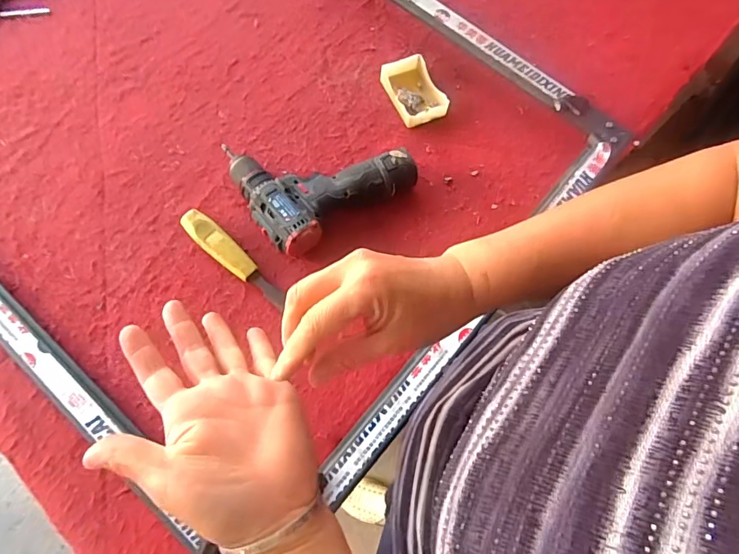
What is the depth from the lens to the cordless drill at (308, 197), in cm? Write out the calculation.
Edges: (229, 173), (418, 178)
Real size across the view ≈ 24.1 cm
Size in pixels = √((418 - 229)² + (178 - 173)²) = 189 px
Focal length ≈ 440 px
Distance = focal length · real size / size in pixels = 440 · 24.1 / 189 = 56.1 cm
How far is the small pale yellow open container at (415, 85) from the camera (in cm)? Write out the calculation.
Edges: (397, 60), (432, 121)
Real size across the view ≈ 10.2 cm
Size in pixels = √((432 - 397)² + (121 - 60)²) = 70 px
Distance = focal length · real size / size in pixels = 440 · 10.2 / 70 = 64.1 cm
